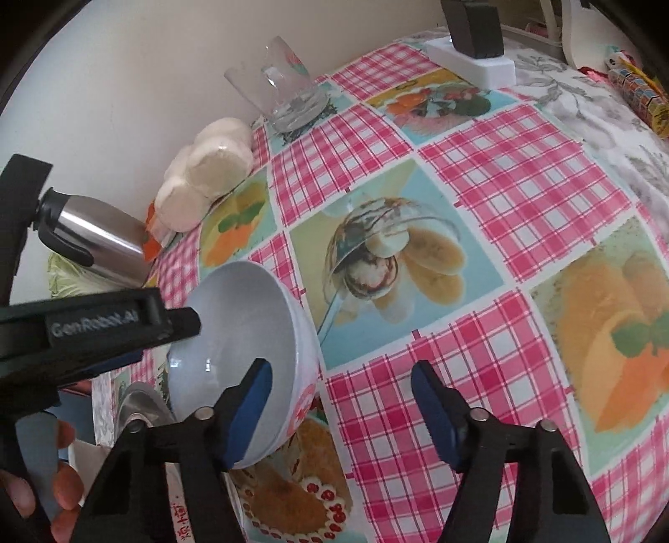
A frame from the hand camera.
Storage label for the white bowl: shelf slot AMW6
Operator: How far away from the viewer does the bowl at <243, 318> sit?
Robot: Approx. 15.7 cm.
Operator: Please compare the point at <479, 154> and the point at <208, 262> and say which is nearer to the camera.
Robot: The point at <479, 154>.
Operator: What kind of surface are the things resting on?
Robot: They are on a table covered with a pink-and-white checked tablecloth printed with pictures of food.
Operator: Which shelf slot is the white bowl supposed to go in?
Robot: Slot AMW6
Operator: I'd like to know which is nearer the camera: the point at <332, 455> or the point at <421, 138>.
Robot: The point at <332, 455>.
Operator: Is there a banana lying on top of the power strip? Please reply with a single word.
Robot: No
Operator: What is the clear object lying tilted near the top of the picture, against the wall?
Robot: It is a clear drinking glass with a handle.
